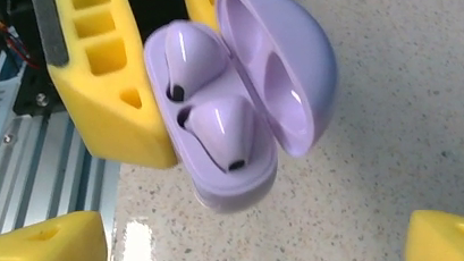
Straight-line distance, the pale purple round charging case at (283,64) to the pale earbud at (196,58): 2 cm.
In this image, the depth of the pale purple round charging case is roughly 10 cm.
